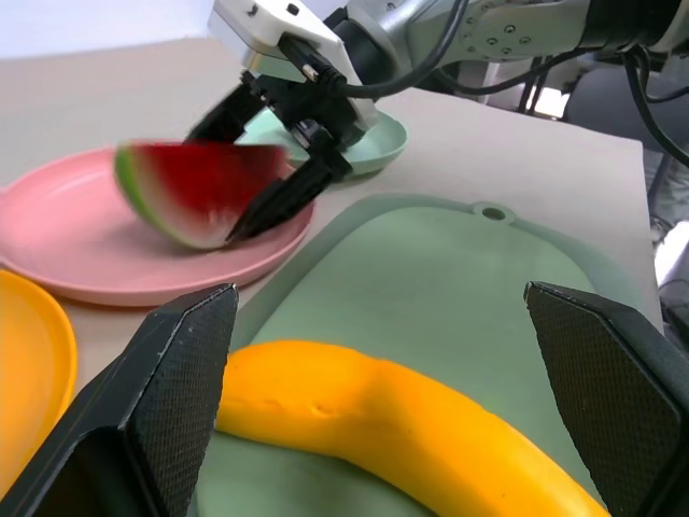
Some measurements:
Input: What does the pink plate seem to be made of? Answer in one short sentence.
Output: The pink plate seems to be made of plastic.
Input: From where this photo was taken, how far away is the surface at [164, 501]?
Output: 6.3cm
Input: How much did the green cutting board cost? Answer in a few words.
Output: Can't tell from the photo.
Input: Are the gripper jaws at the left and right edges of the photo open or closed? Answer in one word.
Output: Open
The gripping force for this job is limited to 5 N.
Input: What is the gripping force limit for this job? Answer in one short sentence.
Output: The gripping force limit is 5 N.
